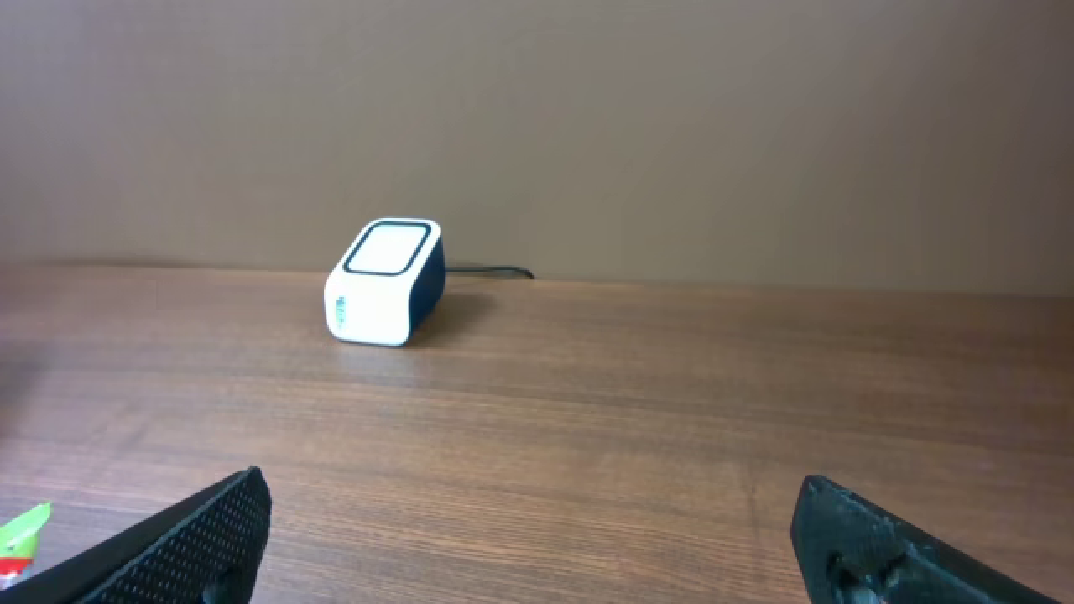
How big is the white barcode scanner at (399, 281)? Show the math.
Actual size ≈ 11.2 cm
Opposite edges: (326, 281), (443, 281)
Apparent size = 443 − 326 = 117 px
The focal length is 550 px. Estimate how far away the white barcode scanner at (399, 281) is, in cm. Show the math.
Depth = focal length × actual size ÷ apparent size = 550 × 11.2 ÷ 117 = 52.6 cm
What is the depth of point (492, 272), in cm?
65.1
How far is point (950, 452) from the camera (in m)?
0.35
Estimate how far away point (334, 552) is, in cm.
30.6
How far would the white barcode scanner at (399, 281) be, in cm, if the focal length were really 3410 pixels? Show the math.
Depth = focal length × actual size ÷ apparent size = 3410 × 11.2 ÷ 117 = 326.4 cm
